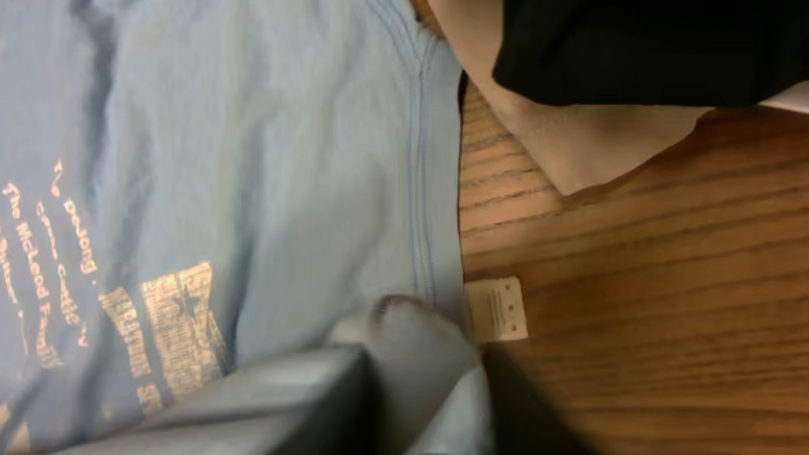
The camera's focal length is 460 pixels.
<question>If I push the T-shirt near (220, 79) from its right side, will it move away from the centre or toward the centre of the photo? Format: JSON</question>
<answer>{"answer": "away from the centre"}</answer>
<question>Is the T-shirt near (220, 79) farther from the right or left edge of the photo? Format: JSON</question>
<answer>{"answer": "right"}</answer>
